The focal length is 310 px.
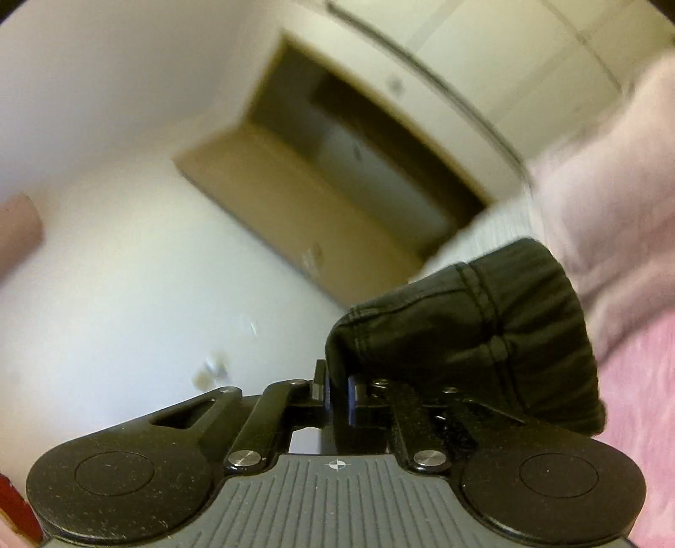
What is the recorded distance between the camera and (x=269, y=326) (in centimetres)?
170.3

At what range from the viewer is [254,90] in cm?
163.4

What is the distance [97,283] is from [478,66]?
2176 millimetres

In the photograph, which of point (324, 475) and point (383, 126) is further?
point (383, 126)

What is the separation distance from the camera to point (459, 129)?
143.6cm

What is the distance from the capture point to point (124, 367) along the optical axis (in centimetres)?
117.3

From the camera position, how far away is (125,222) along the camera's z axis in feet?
4.60

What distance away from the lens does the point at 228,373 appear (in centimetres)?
145.2

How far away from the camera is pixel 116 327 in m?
1.23

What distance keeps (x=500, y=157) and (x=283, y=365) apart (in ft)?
5.47

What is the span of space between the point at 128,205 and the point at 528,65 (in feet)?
7.28

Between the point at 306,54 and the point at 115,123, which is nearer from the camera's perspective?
the point at 115,123

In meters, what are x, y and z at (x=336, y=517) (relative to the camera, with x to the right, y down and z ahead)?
(0.000, 0.038, 0.042)

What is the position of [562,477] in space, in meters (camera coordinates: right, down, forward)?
(0.046, 0.038, 0.042)

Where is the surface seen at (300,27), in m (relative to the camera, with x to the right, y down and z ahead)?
(-0.182, -1.441, 1.262)

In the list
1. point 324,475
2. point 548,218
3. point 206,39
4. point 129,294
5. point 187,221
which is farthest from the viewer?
point 187,221

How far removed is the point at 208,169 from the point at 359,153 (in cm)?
94.1

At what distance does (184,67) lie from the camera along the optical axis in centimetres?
110.3

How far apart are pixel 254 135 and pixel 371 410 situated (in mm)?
2164

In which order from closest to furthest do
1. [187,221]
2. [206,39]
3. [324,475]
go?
[324,475] < [206,39] < [187,221]

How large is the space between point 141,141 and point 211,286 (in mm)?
948

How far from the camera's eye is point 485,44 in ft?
3.36

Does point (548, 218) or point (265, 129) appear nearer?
point (548, 218)
